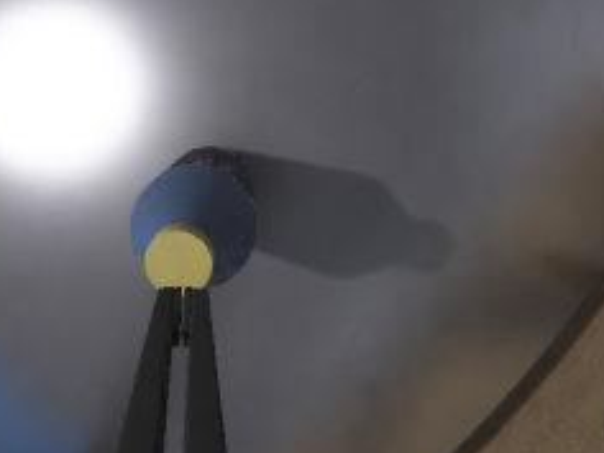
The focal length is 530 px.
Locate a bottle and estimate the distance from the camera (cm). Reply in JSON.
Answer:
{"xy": [200, 208], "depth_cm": 25.3}

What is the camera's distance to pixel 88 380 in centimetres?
45.1

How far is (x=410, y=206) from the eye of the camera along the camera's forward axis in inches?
17.36

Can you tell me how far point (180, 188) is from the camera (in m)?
0.26

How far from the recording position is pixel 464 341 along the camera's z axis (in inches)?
18.82

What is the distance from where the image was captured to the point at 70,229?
16.37 inches

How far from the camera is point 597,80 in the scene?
1.427 feet

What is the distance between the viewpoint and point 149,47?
388mm

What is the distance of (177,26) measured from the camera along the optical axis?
38.7 centimetres
